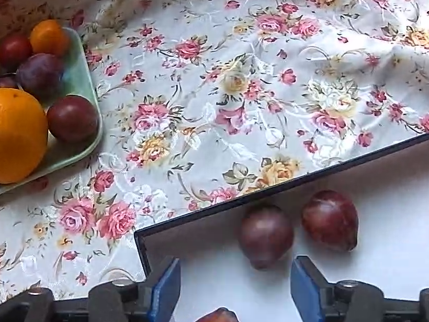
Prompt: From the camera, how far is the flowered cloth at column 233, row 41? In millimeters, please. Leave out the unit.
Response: 327

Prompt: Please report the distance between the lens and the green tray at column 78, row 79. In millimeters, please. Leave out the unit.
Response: 305

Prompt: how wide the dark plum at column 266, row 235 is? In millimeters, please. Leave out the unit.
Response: 33

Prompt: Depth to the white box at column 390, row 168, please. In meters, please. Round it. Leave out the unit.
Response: 0.27

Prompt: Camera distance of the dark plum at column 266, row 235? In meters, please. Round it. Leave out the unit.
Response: 0.23

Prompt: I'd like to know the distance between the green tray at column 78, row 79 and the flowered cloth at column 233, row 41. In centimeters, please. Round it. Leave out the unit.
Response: 14

